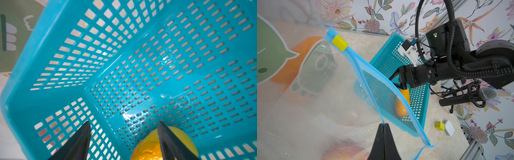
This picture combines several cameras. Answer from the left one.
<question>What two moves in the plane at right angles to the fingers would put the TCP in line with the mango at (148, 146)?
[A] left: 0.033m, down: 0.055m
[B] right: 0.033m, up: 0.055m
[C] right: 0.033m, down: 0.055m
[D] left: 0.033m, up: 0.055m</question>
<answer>C</answer>
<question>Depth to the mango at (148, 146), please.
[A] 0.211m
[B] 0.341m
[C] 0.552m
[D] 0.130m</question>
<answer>D</answer>
